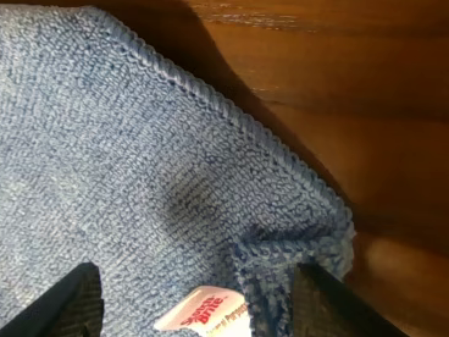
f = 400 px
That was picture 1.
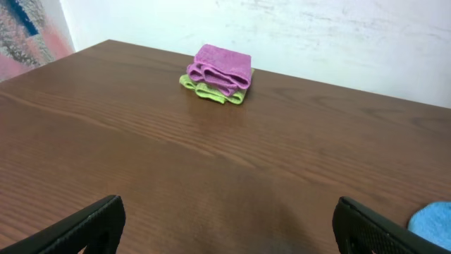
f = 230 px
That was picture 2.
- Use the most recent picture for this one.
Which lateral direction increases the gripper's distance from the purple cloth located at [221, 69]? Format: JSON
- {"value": "right"}
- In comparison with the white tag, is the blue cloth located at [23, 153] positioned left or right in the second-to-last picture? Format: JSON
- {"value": "left"}
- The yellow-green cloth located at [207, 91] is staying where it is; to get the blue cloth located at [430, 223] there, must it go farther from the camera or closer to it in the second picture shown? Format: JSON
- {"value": "farther"}
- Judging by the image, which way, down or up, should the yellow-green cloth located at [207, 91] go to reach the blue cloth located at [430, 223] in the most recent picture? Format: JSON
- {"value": "down"}
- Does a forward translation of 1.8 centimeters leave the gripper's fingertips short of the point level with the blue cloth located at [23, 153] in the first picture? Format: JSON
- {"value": true}
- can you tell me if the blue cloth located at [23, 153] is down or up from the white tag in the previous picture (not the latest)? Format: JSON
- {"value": "up"}
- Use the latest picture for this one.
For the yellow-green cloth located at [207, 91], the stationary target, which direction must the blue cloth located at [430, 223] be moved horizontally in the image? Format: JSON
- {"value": "left"}
